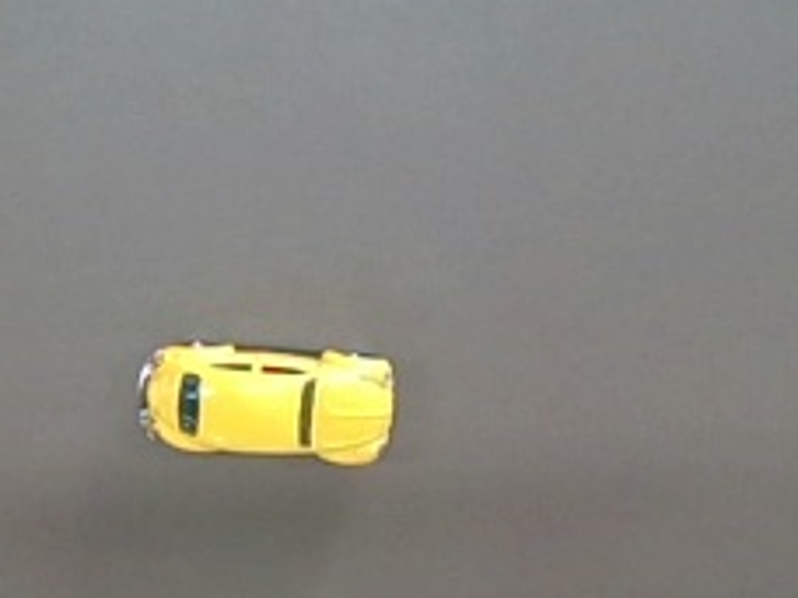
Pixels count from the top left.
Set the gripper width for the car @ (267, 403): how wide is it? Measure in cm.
4.5 cm
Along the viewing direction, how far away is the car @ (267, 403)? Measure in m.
0.568 m
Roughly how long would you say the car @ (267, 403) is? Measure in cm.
10.9 cm
